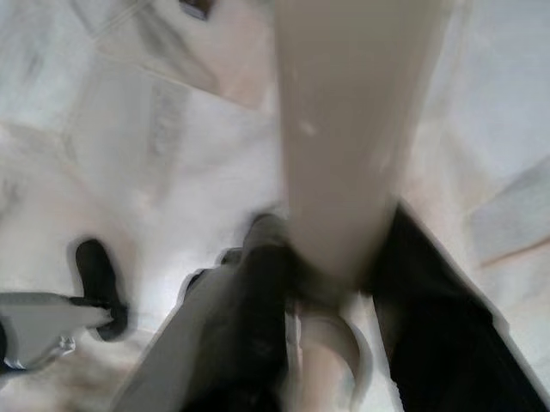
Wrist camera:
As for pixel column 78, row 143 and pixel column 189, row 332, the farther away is pixel column 78, row 143.
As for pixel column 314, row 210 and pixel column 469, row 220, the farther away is pixel column 469, row 220.
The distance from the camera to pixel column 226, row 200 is 63.4 cm.
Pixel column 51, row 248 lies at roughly 65.8 cm from the camera.
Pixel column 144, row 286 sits 65.4 cm from the camera.
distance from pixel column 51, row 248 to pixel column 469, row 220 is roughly 78.4 cm
